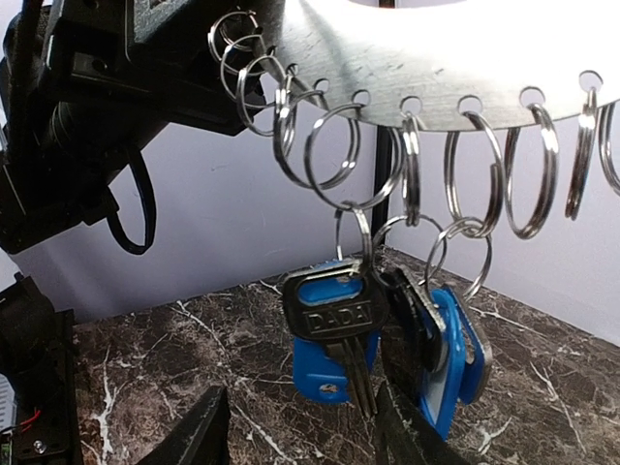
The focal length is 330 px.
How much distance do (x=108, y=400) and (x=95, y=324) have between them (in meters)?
0.182

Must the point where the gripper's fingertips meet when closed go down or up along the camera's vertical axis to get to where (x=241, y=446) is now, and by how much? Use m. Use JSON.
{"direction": "down", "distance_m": 0.157}

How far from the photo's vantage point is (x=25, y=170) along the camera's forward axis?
150mm

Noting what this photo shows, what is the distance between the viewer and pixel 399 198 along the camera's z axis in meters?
0.792

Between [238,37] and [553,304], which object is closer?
[238,37]

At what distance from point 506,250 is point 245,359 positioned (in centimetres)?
52.9

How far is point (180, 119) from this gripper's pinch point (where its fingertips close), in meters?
0.114

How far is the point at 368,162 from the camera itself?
2.630 feet

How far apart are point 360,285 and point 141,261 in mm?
544

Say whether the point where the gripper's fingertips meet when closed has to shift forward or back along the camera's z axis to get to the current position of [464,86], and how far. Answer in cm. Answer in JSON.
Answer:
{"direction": "back", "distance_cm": 4.4}

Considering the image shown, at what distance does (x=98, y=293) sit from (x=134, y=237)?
0.119m

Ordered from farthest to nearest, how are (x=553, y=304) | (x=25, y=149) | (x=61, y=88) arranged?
1. (x=553, y=304)
2. (x=25, y=149)
3. (x=61, y=88)

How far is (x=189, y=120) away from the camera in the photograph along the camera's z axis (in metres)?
0.126

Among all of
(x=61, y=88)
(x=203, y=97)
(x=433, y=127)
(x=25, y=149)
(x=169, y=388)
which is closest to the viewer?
(x=433, y=127)

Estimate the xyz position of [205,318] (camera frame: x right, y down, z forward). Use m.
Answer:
(-0.149, 0.132, 0.496)

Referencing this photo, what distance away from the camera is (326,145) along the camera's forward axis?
71.3 centimetres

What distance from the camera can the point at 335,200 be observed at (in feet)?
2.529

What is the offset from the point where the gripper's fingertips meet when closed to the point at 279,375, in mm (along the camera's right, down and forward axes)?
(-27, 122, 289)

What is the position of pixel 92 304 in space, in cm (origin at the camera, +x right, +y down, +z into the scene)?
(-36.5, 12.4, 49.6)

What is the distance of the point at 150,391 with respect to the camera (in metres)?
0.336

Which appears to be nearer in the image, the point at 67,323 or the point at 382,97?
the point at 382,97

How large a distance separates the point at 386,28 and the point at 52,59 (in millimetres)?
101

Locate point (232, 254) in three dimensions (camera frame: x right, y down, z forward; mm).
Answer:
(-133, 40, 644)

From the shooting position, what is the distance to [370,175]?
0.817 m

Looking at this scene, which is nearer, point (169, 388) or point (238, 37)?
point (238, 37)

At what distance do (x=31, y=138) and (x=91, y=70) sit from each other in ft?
0.358

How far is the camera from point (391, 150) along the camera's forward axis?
0.782 meters
